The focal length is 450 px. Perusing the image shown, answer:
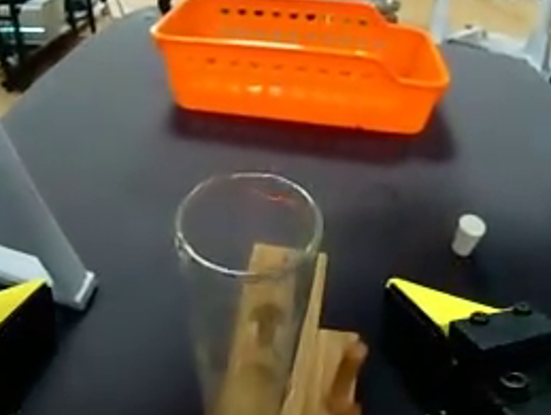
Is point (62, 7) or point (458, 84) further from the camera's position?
point (62, 7)

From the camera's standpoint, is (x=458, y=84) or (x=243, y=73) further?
(x=458, y=84)

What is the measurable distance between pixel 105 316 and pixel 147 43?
43.5 cm

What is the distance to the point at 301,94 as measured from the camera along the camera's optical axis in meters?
0.422

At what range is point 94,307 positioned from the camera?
281 millimetres

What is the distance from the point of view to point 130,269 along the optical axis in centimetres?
30.8

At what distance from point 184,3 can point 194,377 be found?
40.0cm

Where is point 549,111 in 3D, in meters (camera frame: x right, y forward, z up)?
(0.356, 0.495, 0.103)

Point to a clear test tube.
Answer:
(245, 311)

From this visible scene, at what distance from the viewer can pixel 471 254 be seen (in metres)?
0.331

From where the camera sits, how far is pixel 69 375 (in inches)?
9.56

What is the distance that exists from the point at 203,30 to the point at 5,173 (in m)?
0.377

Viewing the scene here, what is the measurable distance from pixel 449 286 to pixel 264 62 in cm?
25.1

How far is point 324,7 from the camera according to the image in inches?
19.39

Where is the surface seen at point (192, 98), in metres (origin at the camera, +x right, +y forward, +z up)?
(-0.085, 0.450, 0.111)

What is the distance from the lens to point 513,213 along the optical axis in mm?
364

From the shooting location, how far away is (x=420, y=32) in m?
0.485

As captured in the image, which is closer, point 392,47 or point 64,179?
point 64,179
